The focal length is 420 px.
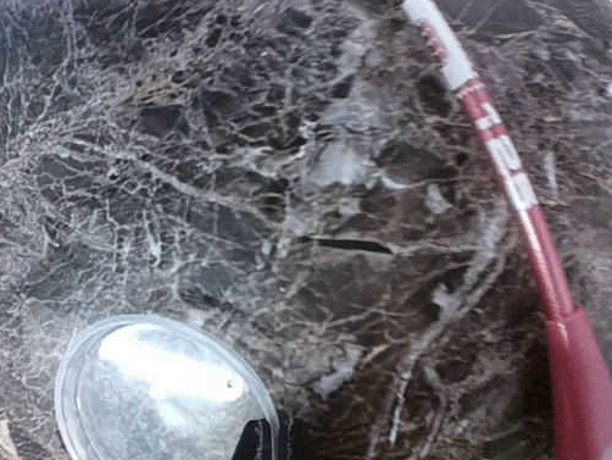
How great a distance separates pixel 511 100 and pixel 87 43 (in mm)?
120

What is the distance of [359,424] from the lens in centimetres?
9.7

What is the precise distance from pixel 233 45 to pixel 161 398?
0.315 feet

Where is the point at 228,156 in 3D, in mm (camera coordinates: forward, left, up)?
(100, 19, 18)

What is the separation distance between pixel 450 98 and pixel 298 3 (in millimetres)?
45

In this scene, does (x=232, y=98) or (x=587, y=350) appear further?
(x=232, y=98)

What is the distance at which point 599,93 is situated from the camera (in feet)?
0.29

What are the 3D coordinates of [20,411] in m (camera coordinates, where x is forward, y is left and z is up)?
(0.111, 0.098, -0.064)

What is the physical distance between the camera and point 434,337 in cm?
9.4

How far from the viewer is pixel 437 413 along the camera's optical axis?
0.09 meters

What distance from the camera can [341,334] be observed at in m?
0.10

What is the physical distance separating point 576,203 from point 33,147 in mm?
154

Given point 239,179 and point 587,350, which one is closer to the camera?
point 587,350

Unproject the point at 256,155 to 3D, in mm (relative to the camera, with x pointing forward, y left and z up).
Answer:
(99, 12, 18)

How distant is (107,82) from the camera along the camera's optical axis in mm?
104

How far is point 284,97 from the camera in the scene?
0.10 metres

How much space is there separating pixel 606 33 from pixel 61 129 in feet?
0.52

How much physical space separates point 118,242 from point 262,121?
0.05 m

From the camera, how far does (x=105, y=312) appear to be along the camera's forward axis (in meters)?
0.10

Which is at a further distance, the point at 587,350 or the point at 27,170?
the point at 27,170

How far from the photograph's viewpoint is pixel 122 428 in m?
0.10
